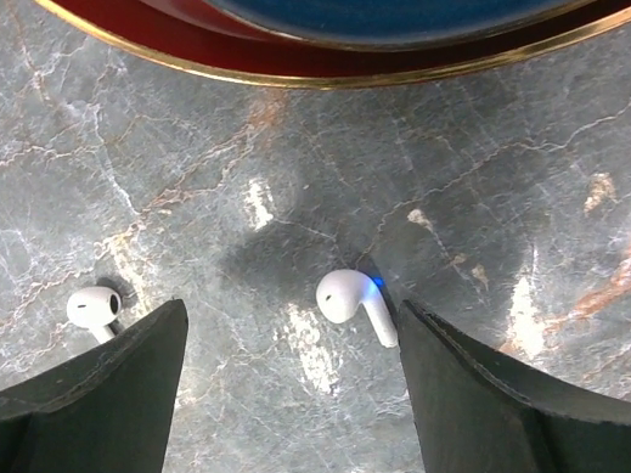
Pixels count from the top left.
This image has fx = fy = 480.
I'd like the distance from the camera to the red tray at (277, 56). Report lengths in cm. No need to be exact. The camera is separated from the red tray at (277, 56) by 12 centimeters.
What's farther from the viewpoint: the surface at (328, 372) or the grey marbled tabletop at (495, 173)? Between the surface at (328, 372) and the grey marbled tabletop at (495, 173), the object deeper in the scene is the surface at (328, 372).
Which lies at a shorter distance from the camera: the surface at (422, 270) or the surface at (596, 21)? Comparing the surface at (422, 270) with the surface at (596, 21), the nearer to the camera is the surface at (596, 21).
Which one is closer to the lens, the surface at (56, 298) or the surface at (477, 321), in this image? Looking at the surface at (56, 298) and the surface at (477, 321), the camera sits closer to the surface at (477, 321).
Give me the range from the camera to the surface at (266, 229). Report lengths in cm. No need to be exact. The surface at (266, 229) is at a depth of 16 centimeters.
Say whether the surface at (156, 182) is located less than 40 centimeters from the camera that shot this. Yep
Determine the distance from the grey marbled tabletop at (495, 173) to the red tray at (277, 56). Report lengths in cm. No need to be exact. Straight-line distance, the grey marbled tabletop at (495, 173) to the red tray at (277, 56): 7 centimeters.
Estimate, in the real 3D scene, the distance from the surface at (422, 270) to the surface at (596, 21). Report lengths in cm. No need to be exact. The direct distance between the surface at (422, 270) and the surface at (596, 21) works out to 8 centimeters.
